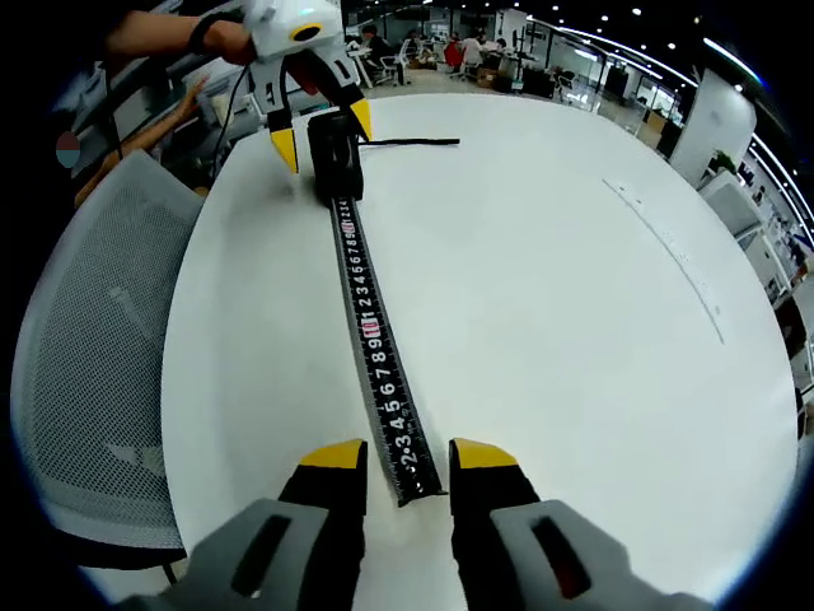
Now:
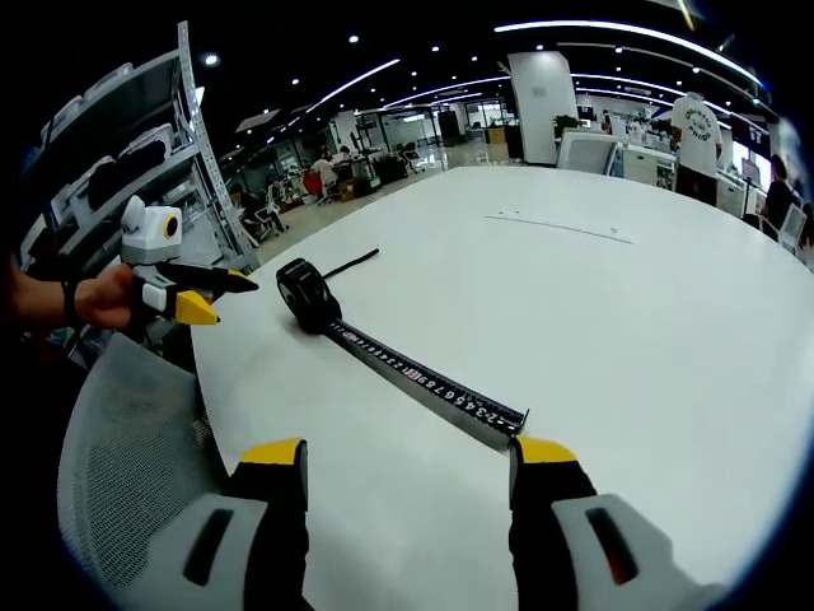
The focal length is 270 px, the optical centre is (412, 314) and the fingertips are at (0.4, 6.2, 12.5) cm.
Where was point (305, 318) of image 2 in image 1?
[322, 181]
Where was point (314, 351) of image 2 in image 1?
[307, 225]
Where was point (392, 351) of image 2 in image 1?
[373, 279]
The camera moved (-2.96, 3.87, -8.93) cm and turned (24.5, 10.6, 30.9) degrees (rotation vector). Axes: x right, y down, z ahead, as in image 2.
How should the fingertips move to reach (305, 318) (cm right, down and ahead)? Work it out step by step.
In image 1: (322, 181)
Lens distortion: too large to triangulate
Depth ~ 32.9 cm
Right of the camera ~ -13.8 cm
Down from the camera ~ 0.6 cm
From the fingertips = (right, down, depth) - fingertips = (-13.8, 0.6, 32.9) - (0.4, 6.2, 12.5) = (-14.2, -5.6, 20.4) cm
Would closing now pinch that exact spot? no
